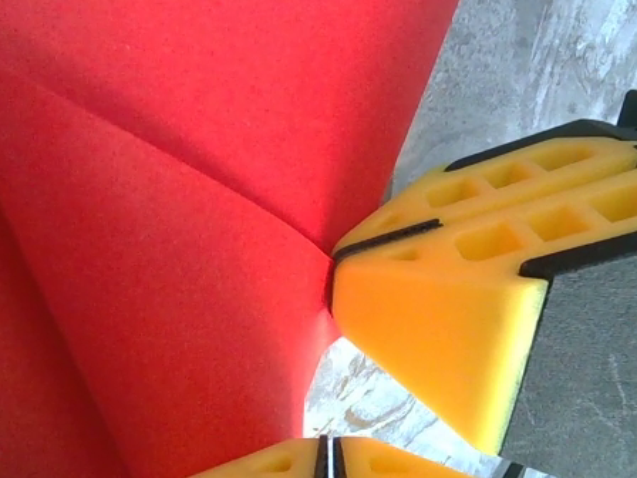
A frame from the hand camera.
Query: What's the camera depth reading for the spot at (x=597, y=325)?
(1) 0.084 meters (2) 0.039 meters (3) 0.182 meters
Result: 1
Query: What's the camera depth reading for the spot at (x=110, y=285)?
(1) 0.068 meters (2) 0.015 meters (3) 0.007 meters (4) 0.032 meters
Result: 1
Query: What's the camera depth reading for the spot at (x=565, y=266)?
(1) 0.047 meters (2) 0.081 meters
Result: 2
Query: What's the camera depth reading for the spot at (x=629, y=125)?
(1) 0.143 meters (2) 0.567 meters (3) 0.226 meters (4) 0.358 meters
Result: 1
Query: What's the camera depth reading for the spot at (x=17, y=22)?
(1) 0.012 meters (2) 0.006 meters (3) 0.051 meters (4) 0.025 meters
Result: 3
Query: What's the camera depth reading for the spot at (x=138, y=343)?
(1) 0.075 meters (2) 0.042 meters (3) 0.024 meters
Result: 1
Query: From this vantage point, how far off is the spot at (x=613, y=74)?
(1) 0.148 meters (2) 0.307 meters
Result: 2
